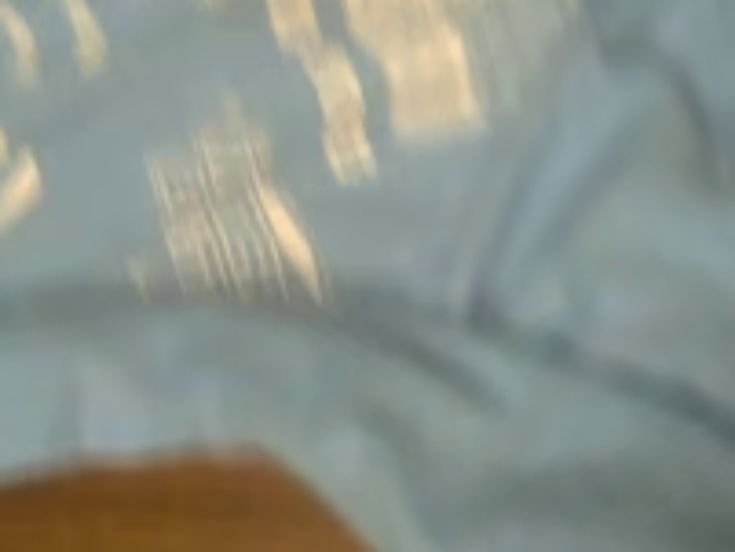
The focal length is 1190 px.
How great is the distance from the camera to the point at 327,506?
0.333m

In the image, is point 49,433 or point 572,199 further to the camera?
point 49,433

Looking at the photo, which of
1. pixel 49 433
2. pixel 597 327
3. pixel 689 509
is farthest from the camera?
pixel 49 433

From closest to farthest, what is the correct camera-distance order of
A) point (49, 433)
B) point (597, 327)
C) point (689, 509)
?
point (689, 509)
point (597, 327)
point (49, 433)

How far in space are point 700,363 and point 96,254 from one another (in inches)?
6.90

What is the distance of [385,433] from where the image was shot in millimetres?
296

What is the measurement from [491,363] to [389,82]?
83 mm

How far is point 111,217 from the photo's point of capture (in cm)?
35.4

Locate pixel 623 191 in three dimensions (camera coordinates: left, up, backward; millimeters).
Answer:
(-64, 21, -307)

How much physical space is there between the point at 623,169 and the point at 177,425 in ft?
0.449

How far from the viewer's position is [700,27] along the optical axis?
0.303 meters

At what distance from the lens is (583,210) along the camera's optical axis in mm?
311

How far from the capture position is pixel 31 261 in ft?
1.189

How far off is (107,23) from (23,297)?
0.292ft

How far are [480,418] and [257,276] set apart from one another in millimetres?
82

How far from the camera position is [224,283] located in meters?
0.343

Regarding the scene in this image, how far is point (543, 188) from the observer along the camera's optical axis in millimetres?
314

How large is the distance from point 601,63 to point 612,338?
2.76 inches

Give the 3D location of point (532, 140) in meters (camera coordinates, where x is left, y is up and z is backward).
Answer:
(-0.042, 0.035, -0.315)

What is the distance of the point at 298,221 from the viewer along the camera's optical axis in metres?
0.335

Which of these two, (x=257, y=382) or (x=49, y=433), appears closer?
(x=257, y=382)

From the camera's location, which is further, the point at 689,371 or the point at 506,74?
the point at 506,74

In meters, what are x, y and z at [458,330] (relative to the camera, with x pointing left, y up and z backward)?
(-0.023, -0.014, -0.313)
